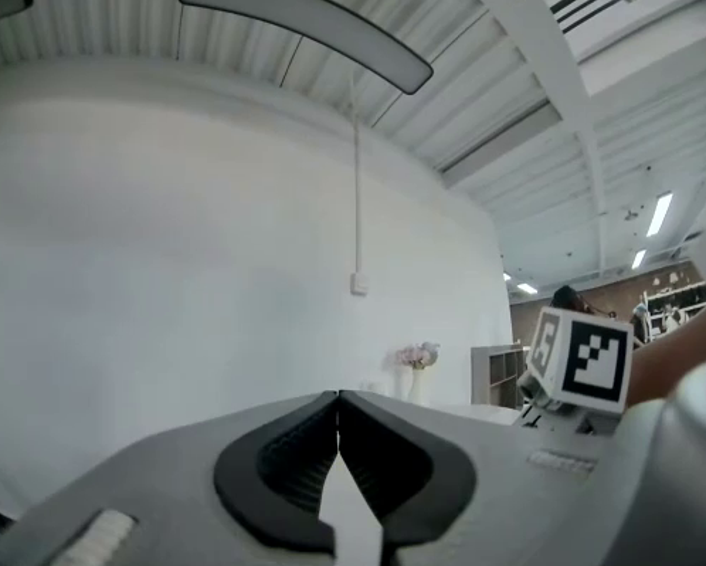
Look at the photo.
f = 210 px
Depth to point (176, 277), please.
~24.1in
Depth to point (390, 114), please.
~52.6in
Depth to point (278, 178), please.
~36.4in
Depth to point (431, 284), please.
~52.8in
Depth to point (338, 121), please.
~49.9in
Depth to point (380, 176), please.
~52.6in
